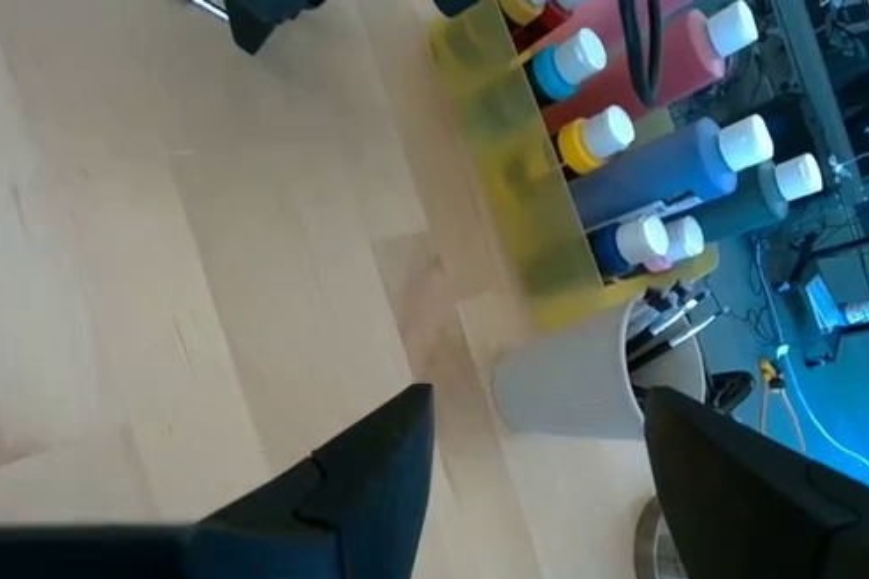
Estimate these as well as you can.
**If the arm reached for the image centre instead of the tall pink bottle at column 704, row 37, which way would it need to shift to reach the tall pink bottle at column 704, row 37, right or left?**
right

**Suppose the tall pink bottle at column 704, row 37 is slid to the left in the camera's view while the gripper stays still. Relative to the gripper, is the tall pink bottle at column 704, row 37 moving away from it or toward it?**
toward it

